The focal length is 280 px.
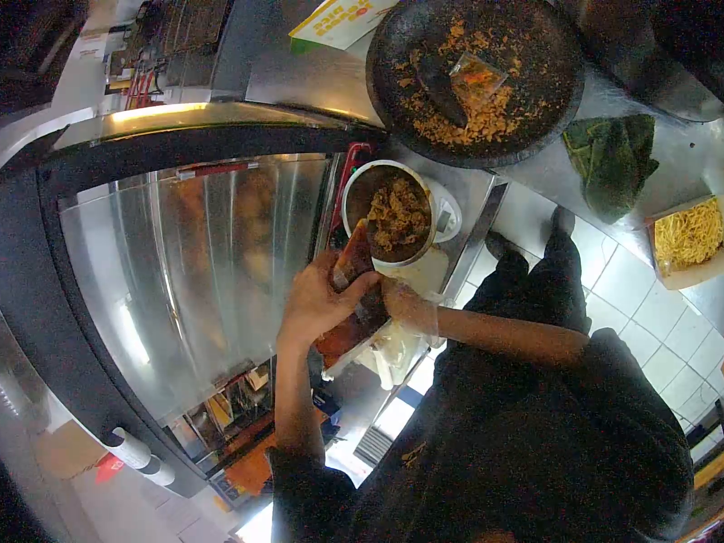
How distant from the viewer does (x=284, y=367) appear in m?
0.327

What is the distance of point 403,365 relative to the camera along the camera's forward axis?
63.9 centimetres

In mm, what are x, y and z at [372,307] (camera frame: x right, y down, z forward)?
(14, 47, 366)

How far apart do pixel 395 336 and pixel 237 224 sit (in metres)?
0.423

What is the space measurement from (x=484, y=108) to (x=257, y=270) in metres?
0.457

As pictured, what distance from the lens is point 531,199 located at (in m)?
1.142

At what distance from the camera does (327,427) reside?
86.5 centimetres

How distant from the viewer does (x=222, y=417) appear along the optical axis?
0.761 metres

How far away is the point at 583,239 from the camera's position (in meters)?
0.926

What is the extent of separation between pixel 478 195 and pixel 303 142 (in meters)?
0.966

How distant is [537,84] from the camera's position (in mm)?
275

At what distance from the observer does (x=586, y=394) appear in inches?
9.14

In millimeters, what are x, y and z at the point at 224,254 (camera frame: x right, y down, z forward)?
(-223, -26, 413)

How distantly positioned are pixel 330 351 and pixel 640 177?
547 mm

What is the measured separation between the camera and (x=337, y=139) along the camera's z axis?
0.407 meters

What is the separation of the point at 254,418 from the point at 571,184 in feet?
3.169

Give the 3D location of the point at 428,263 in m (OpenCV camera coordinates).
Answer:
(0.131, -0.016, 0.542)

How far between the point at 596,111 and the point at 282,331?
56.9cm
